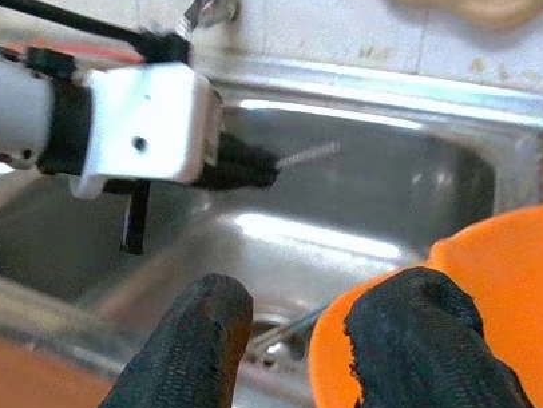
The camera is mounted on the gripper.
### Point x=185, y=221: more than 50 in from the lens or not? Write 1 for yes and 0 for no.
0

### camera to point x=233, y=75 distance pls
67.1 cm

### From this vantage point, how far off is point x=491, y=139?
50.9 cm

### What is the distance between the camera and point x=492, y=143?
50.0 cm

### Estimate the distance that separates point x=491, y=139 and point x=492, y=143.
1.0 cm

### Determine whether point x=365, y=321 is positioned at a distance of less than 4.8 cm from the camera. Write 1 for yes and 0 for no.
0

